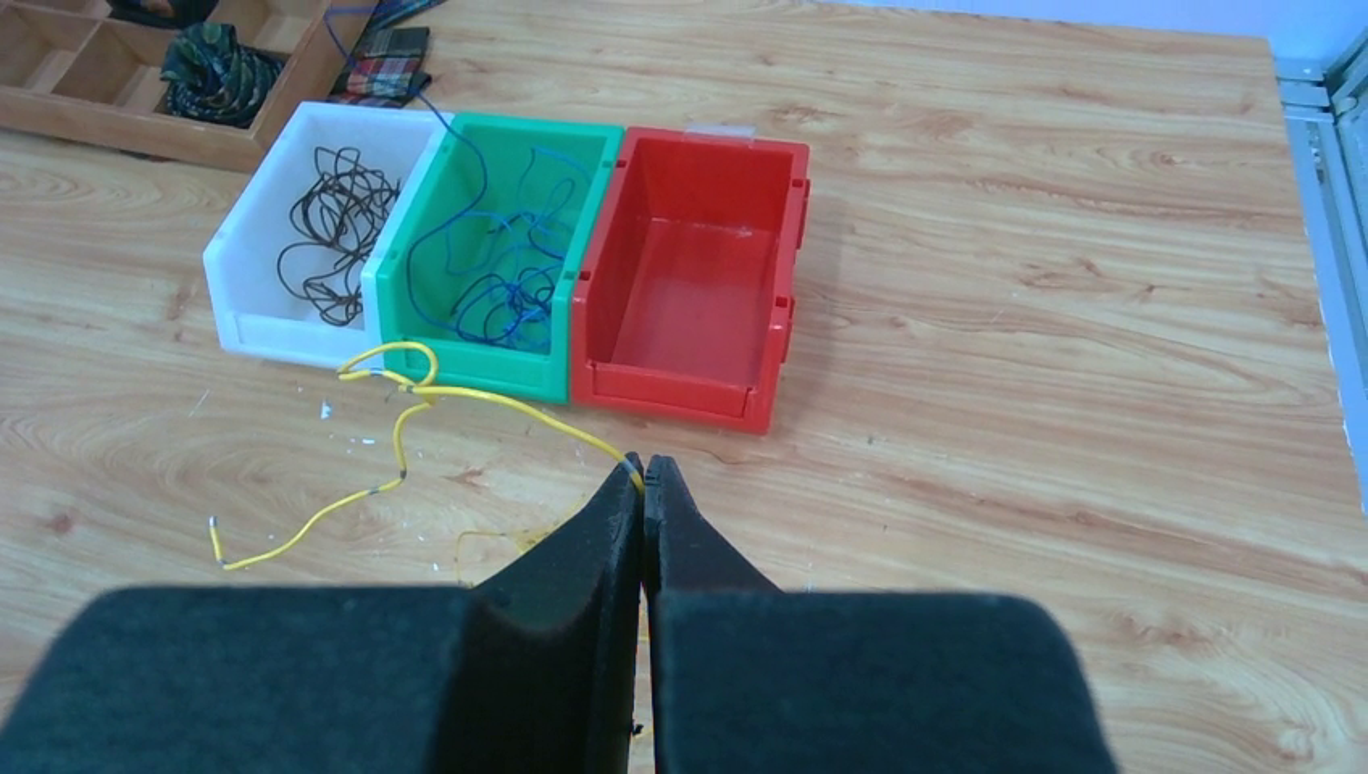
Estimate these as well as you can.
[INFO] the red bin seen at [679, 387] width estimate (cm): 12
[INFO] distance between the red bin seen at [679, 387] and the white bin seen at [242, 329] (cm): 29
